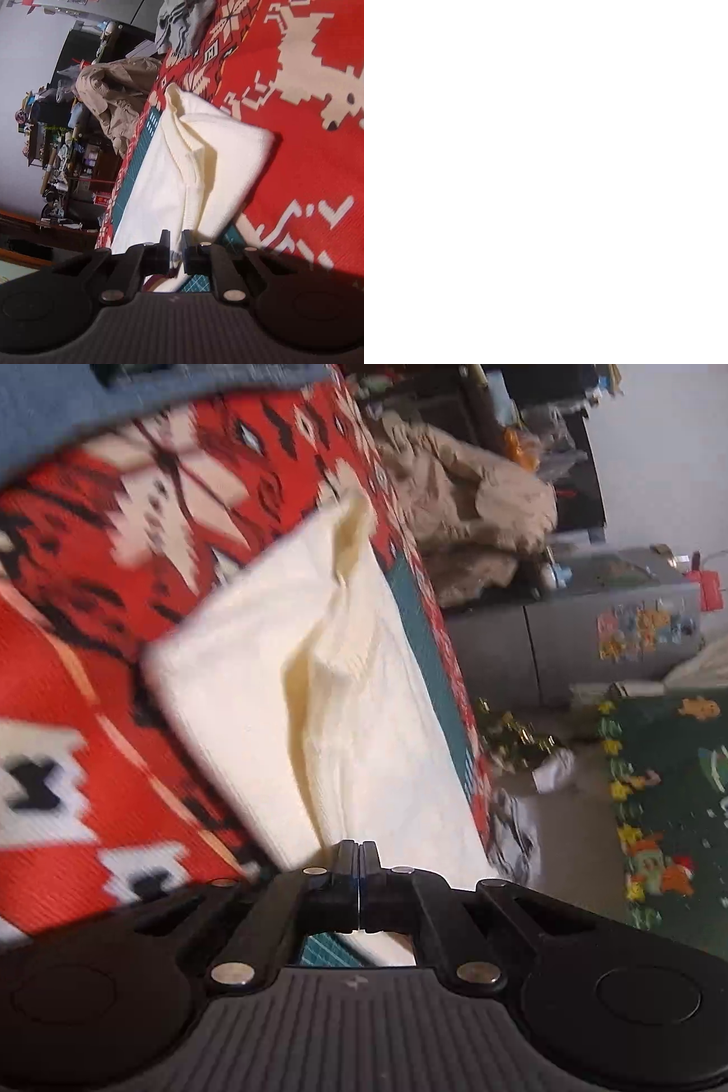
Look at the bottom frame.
line length the surface at x=296, y=525 to the cream garment at x=358, y=728:
0.112 meters
line length the surface at x=652, y=609 to the surface at x=160, y=932:
1.861 meters
line length the surface at x=686, y=622 to the surface at x=649, y=904:
1.192 meters
line length the surface at x=449, y=930 to the surface at x=70, y=841:
0.084 meters
farthest of the surface at x=160, y=932 and the cream garment at x=358, y=728:
The cream garment at x=358, y=728
depth reading for the surface at x=649, y=904:
0.885 meters
deeper object, the surface at x=652, y=609 vs the surface at x=296, y=525:
The surface at x=652, y=609
depth to the surface at x=70, y=841:
0.074 meters
